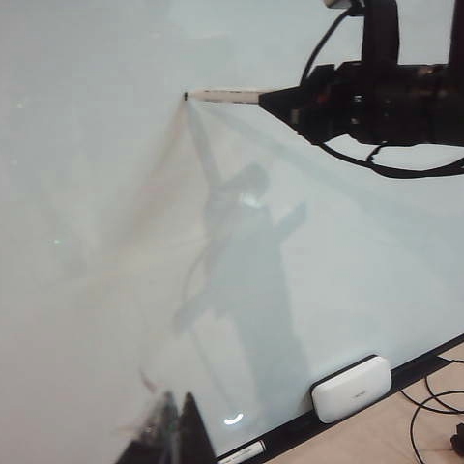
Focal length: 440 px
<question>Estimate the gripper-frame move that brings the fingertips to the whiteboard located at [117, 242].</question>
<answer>Left 11.0 centimetres, down 17.1 centimetres and forward 36.6 centimetres.</answer>
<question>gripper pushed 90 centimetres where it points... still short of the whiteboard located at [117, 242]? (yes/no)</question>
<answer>No.</answer>
